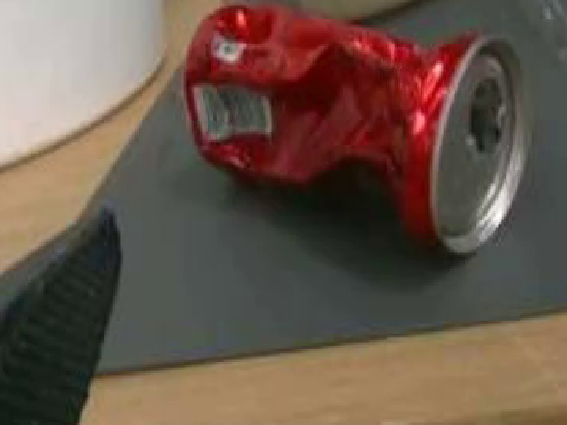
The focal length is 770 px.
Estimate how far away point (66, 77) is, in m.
0.391
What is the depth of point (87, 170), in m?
0.370
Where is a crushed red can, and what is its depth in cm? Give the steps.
Position in the image: (292, 95)
Opposite edges: (189, 45), (525, 163)
Span in the image = √((525 − 189)² + (163 − 45)²) = 356 px
Physical span ≈ 13.1 cm
Depth = focal length × physical span / span in the image = 770 × 13.1 / 356 = 28.3 cm
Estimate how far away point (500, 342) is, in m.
0.205
